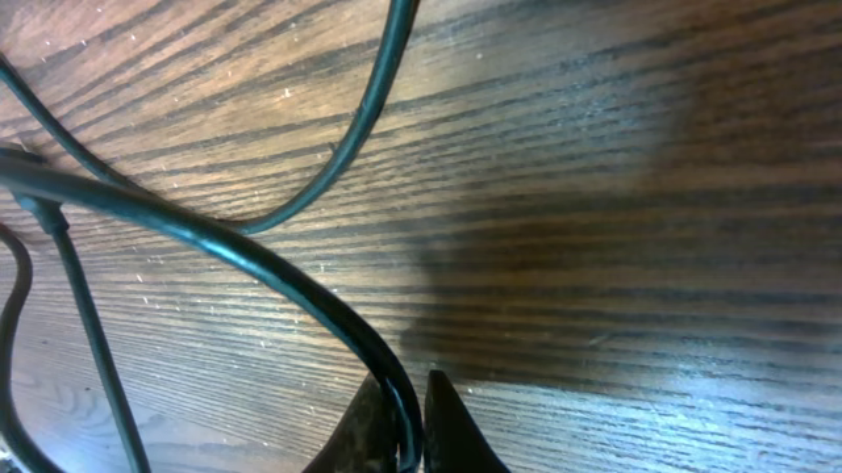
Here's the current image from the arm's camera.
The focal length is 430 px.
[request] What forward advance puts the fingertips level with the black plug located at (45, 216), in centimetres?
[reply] roughly 6.9 centimetres
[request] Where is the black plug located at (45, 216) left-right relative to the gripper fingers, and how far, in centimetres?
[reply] left 13.5 centimetres
